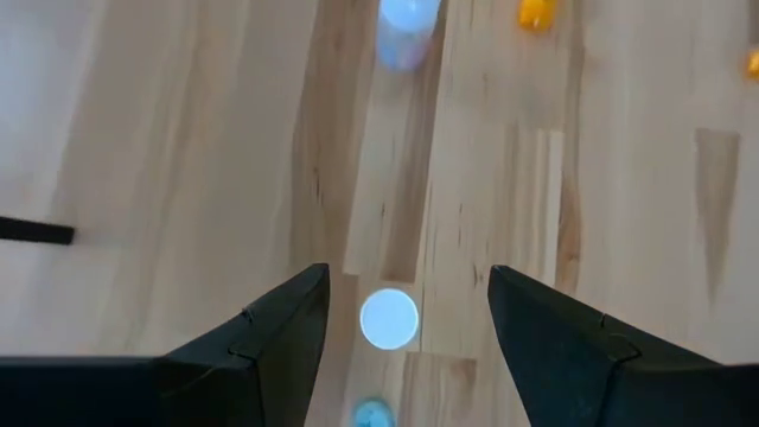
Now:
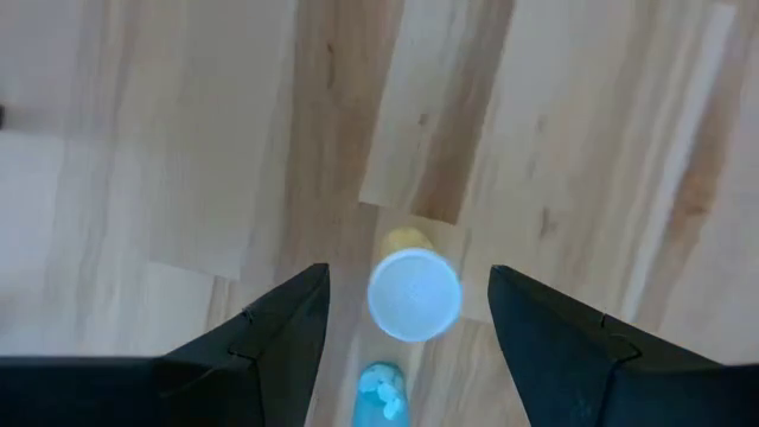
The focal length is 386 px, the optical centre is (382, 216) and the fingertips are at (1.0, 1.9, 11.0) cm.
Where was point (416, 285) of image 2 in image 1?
[392, 311]
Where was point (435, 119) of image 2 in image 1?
[391, 210]
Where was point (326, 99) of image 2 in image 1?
[314, 203]
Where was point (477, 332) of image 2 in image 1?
[441, 364]
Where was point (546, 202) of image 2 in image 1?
[473, 260]
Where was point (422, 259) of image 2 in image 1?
[395, 295]
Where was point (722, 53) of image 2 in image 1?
[563, 156]
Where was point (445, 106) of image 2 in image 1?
[396, 200]
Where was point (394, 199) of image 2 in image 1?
[368, 270]
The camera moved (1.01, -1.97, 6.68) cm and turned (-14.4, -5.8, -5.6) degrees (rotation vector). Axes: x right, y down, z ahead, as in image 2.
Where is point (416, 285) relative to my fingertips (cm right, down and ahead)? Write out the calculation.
Same point in image 1: (392, 311)
Lens distortion: small
Corrected for the turn = (392, 311) rotated by (14.4, 5.8, 5.6) degrees = (426, 215)
Disparity in y = 215 − 285 = -70 px
Pixels from centre = 215 − 216 = -1 px
Depth = (focal length × move down − pixels from centre × move ahead) ÷ disparity = (386 × (-1.97) − (-1) × 6.68) ÷ (-70) = (-760.42 − (-6.68)) ÷ (-70) = -753.74 ÷ (-70) = 10.8 cm
Right of the camera = (x − centre x) × depth ÷ focal length = (416 − 382) × 10.8 ÷ 386 = 1.0 cm
Down from the camera = (y − centre y) × depth ÷ focal length = (285 − 216) × 10.8 ÷ 386 = 1.9 cm
Offset = (right, down, depth) − fingertips = (1.0, 1.9, 10.8) − (1.0, 1.9, 11.0) = (0.0, 0.0, -0.2) cm
If I closed now, would that point be between the fingertips? yes
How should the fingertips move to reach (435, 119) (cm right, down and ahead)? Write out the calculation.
Same point in image 1: (391, 210)
Lens distortion: small
Corrected for the turn = (391, 210) rotated by (14.4, 5.8, 5.6) degrees = (437, 113)
Disparity in y = 113 − 119 = -6 px, too small to triangulate
Estimated depth ≈ 16.5 cm
Right of the camera = (x − centre x) × depth ÷ focal length = (435 − 382) × 16.5 ÷ 386 = 2.3 cm
Down from the camera = (y − centre y) × depth ÷ focal length = (119 − 216) × 16.5 ÷ 386 = -4.1 cm
Offset = (right, down, depth) − fingertips = (2.3, -4.1, 16.5) − (1.0, 1.9, 11.0) = (1.3, -6.0, 5.5) cm
If I closed now, would that point be between the fingertips? no
